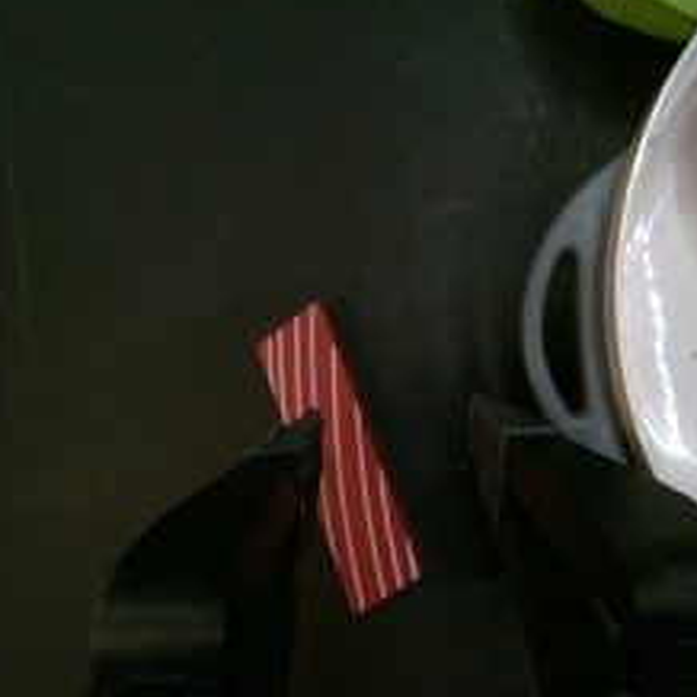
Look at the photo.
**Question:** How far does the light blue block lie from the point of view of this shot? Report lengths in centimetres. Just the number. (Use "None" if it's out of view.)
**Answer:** None

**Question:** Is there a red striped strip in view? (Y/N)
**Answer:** Y

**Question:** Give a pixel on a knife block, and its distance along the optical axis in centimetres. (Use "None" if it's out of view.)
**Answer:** None

